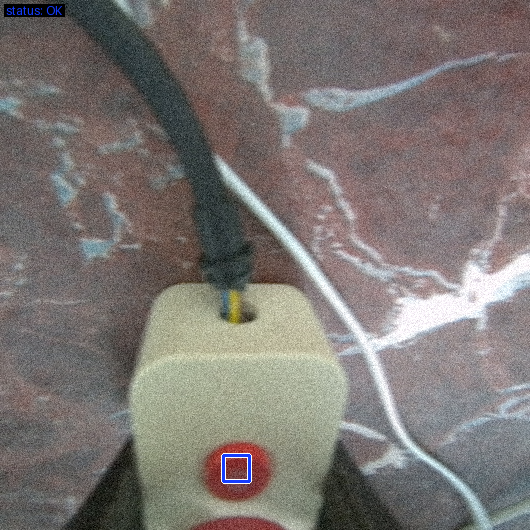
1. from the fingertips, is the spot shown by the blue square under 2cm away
No
